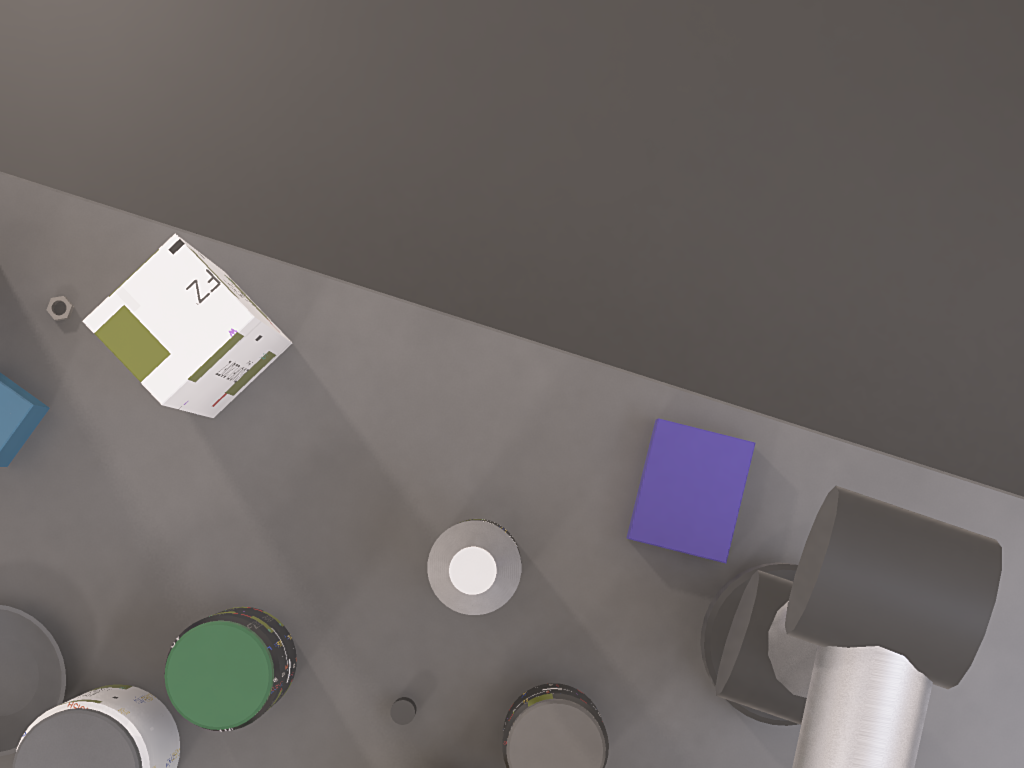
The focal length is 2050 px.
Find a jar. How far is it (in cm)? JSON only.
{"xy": [230, 668], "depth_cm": 133.5}
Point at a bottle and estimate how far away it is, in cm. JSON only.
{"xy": [474, 567], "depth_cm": 129.5}
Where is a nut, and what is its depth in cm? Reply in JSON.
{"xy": [54, 303], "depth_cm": 147.5}
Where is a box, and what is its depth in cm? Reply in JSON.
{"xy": [187, 330], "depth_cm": 126.1}
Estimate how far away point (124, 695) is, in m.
1.404
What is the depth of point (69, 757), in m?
1.316
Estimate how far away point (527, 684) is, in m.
1.464
